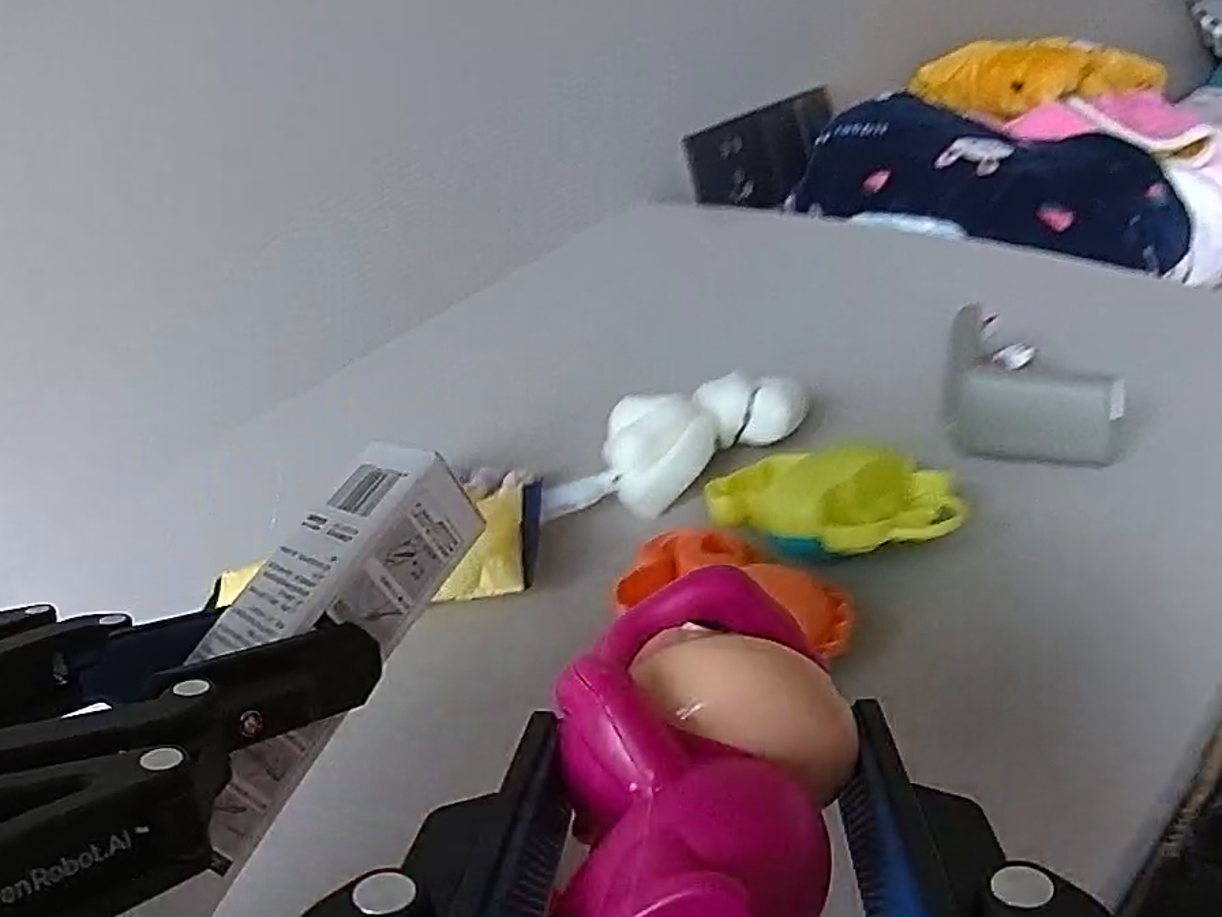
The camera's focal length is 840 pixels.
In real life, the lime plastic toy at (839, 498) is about 7.3 centimeters long.
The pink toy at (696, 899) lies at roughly 7.9 centimeters from the camera.
